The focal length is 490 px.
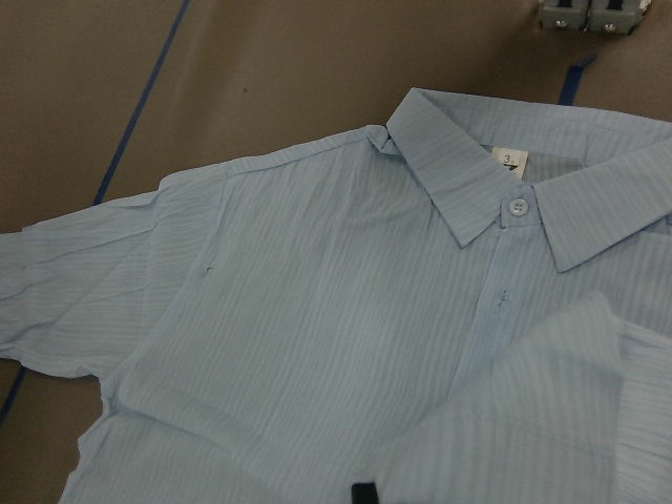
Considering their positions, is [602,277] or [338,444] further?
[338,444]

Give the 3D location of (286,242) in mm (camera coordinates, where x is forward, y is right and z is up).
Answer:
(400, -42, 7)

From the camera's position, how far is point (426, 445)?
232 millimetres

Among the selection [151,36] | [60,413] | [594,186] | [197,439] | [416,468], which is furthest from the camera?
[151,36]

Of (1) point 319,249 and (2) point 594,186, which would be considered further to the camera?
(1) point 319,249

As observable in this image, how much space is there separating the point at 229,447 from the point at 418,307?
0.176m

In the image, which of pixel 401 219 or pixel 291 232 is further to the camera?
pixel 291 232

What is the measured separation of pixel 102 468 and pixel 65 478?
4.2 cm

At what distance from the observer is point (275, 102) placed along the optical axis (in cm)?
44.4

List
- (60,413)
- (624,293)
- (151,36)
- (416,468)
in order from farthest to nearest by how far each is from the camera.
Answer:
(151,36), (60,413), (624,293), (416,468)

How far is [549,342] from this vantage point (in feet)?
0.826

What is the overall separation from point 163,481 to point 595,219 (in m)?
0.371

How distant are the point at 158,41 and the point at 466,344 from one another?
1.461 ft

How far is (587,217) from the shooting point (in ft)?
1.065

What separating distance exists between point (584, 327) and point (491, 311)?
0.078m

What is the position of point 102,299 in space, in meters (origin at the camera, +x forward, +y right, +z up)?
(0.449, -0.217, -0.046)

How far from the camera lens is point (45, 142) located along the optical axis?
53.7 centimetres

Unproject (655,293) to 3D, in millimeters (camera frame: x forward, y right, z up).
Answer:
(301, 198, -27)

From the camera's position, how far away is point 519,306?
0.326m

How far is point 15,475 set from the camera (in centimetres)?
42.9

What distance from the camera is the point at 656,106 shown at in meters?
0.331

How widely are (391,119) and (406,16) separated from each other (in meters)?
0.102

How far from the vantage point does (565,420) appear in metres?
0.235
